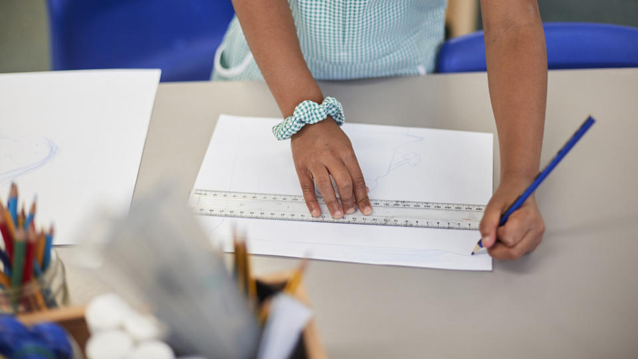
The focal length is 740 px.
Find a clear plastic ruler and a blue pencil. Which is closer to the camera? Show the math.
Clear plastic ruler: pixel (302, 213), depth ≈ 78.9 cm
Blue pencil: pixel (542, 175), depth ≈ 68.0 cm
Depths: 68.0 < 78.9
Answer: blue pencil
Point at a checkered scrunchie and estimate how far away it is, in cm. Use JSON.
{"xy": [309, 116], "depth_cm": 83.1}
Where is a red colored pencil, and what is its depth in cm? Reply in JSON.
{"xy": [29, 256], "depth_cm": 57.7}
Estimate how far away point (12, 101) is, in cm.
92.6
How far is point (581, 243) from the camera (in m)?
0.76
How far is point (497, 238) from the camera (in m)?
0.73
